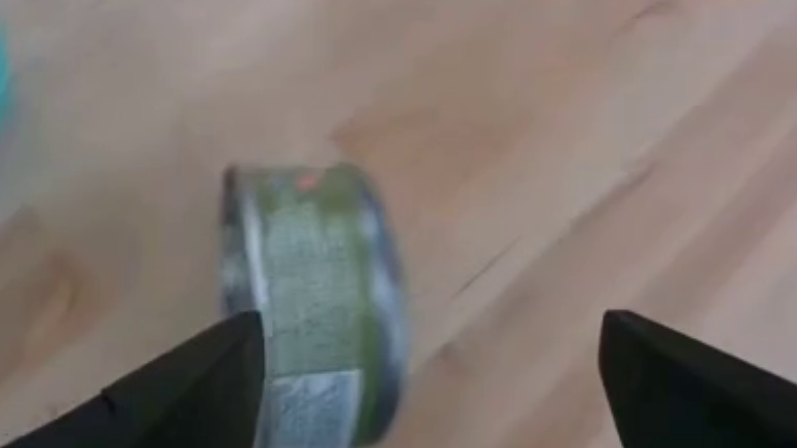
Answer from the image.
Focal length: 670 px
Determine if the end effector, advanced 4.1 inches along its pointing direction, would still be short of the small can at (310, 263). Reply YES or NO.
NO
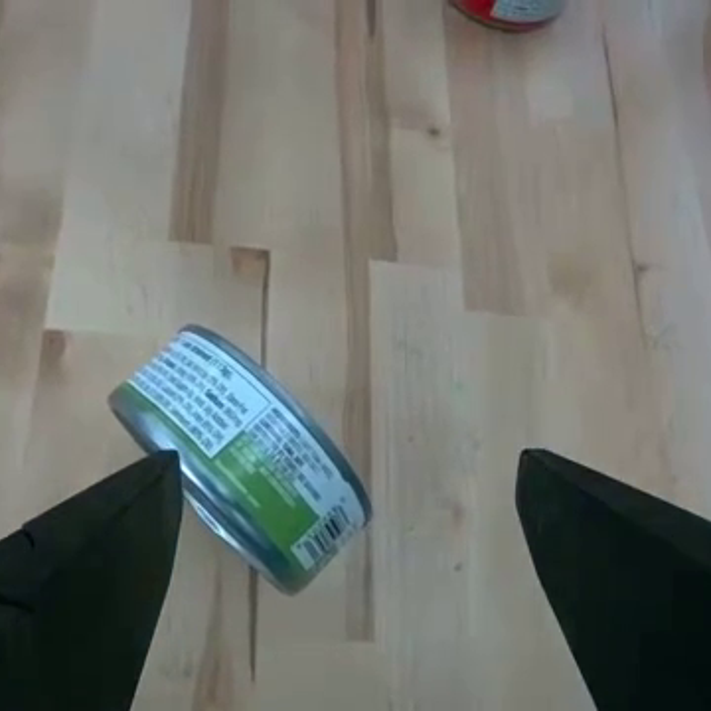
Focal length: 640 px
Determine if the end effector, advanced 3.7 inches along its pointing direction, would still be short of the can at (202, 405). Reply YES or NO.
NO
